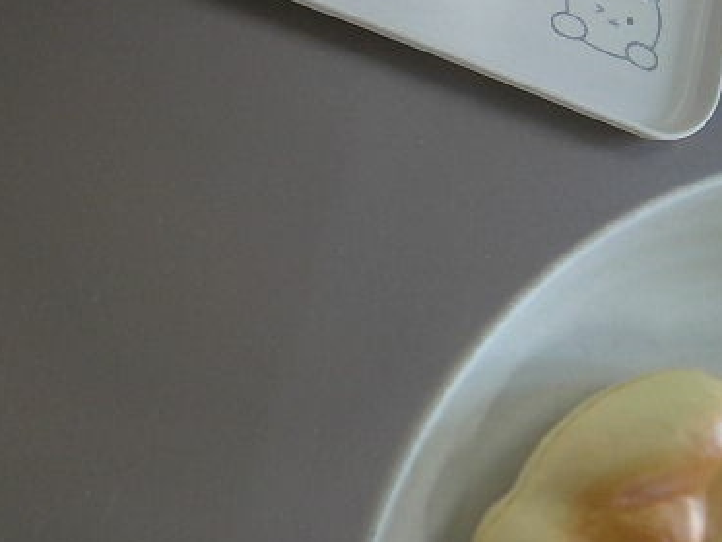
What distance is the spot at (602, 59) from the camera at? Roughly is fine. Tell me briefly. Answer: It's roughly 433 millimeters from the lens.
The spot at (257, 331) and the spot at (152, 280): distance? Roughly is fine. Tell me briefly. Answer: About 47 millimeters.
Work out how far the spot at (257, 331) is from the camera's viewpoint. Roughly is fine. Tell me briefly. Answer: About 361 millimeters.
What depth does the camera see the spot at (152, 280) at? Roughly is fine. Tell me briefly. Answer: Close to 346 millimeters.
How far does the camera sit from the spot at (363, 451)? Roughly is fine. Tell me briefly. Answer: 376 millimeters from the camera.
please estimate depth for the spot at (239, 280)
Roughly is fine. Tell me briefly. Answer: It's roughly 360 millimeters from the lens.
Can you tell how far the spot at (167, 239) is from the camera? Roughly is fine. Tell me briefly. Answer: Roughly 349 millimeters.
